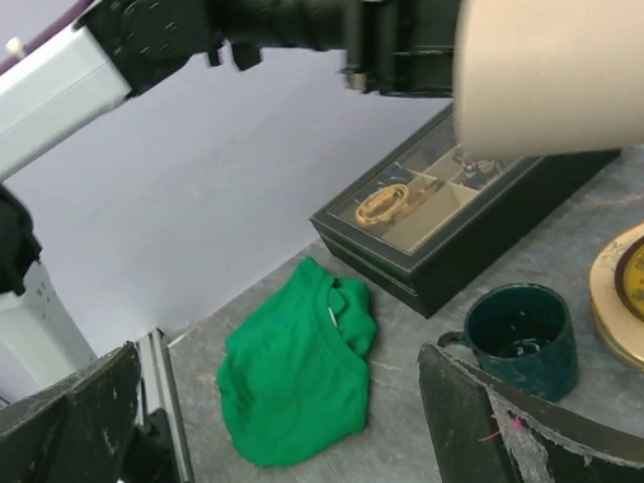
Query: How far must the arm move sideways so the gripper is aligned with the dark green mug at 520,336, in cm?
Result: For the dark green mug at 520,336: 24.3 centimeters to the right.
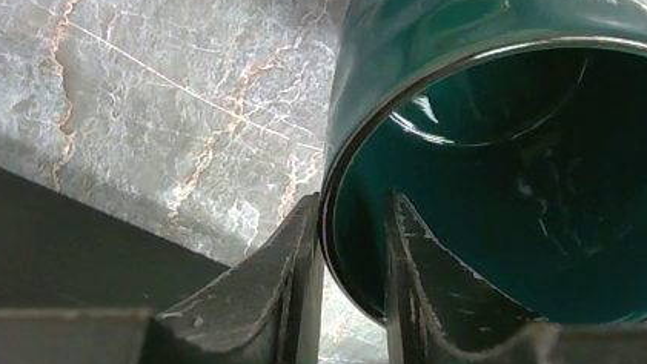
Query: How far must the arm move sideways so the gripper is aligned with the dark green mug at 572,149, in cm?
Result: For the dark green mug at 572,149: 6.6 centimeters to the right.
